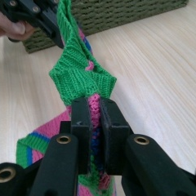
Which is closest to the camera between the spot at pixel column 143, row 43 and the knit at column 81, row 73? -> knit at column 81, row 73
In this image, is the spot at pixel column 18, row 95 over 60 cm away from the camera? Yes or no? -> no
